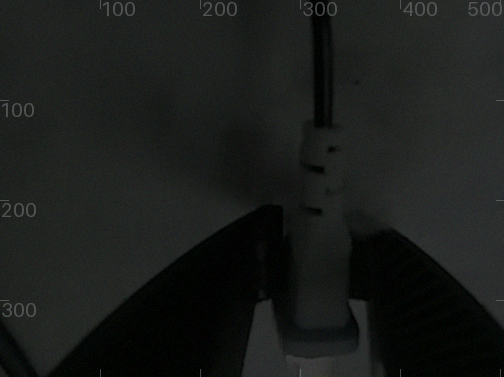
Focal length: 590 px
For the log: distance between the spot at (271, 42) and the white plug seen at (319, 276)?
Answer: 4.6 cm
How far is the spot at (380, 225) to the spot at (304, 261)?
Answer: 2.5 cm
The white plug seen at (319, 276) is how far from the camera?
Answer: 11.2 cm
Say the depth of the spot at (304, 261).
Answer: 11.1 cm
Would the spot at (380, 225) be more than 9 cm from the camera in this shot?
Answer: yes
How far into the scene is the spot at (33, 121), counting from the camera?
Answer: 12.5 cm
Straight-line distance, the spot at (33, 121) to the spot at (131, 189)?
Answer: 2.3 cm
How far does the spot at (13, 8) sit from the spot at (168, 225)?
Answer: 5.2 cm
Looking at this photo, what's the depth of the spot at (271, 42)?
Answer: 11.3 cm
